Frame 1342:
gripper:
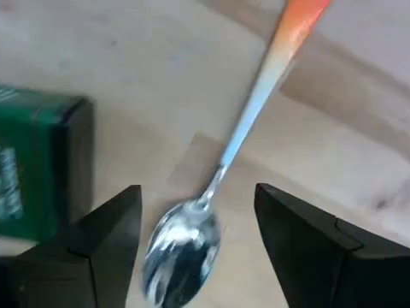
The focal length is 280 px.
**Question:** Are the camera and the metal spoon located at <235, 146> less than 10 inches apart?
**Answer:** Yes

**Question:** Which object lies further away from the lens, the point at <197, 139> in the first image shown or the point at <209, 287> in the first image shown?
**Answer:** point at <209, 287> in the first image shown

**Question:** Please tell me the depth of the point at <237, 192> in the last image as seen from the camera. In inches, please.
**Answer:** 5.2

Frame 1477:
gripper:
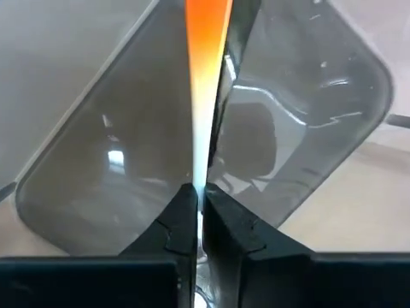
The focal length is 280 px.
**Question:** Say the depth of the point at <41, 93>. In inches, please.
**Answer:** 4.7

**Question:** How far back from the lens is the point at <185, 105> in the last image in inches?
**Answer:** 5.2

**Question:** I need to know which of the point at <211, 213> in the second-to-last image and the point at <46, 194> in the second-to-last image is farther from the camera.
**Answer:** point at <211, 213> in the second-to-last image

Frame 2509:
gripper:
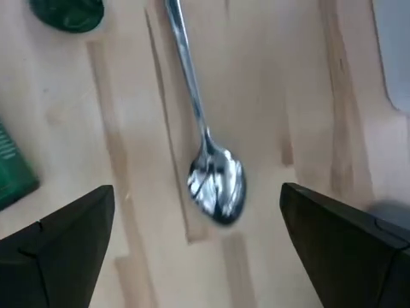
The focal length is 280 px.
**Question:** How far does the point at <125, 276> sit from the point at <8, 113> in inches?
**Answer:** 5.7

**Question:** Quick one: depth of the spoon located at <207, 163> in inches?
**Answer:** 7.7

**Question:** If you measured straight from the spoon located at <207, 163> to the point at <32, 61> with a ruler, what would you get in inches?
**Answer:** 5.4

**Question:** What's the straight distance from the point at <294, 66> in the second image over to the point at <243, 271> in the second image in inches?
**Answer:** 4.2

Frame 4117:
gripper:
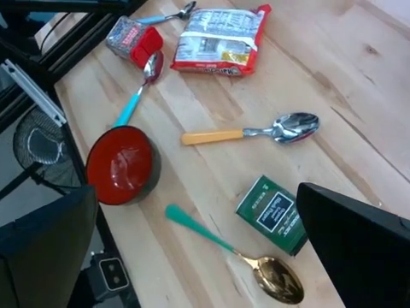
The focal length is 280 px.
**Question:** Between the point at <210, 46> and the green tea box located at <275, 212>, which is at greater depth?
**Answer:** point at <210, 46>

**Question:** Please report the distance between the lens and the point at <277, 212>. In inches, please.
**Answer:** 12.9

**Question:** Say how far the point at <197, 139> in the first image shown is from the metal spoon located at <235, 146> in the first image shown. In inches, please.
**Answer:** 0.7

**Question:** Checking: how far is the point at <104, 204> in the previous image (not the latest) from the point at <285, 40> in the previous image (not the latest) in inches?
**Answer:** 6.7

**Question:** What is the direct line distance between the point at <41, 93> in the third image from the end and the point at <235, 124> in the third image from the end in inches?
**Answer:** 3.6

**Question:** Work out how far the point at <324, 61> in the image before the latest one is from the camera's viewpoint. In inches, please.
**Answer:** 8.1

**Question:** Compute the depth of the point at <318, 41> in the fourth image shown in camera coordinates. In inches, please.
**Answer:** 15.8

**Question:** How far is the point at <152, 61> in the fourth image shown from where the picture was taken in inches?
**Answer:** 18.5

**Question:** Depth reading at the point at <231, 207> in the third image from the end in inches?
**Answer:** 3.3

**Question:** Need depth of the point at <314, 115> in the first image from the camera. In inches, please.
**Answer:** 4.7

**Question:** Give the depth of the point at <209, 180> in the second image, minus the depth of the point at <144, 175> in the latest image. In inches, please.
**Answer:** -9.9

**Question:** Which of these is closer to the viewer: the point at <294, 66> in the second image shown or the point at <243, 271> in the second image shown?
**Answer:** point at <243, 271> in the second image shown

